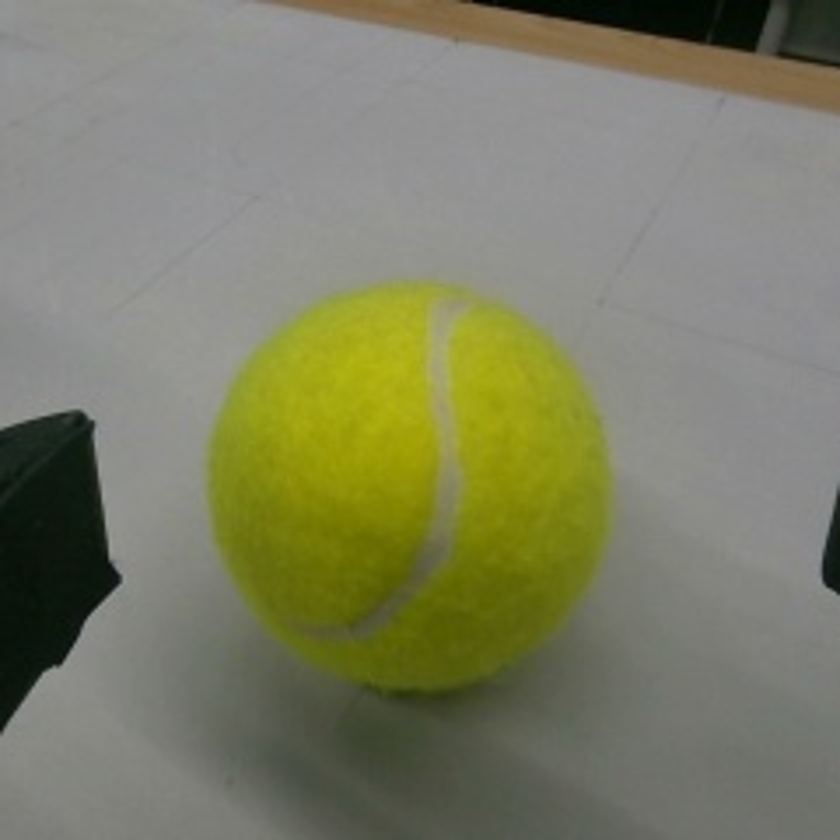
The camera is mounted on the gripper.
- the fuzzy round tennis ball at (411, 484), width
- 5.8 centimeters.
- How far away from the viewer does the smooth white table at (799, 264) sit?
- 22.5 centimeters.
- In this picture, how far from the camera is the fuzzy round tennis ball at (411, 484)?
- 9.8 centimeters.
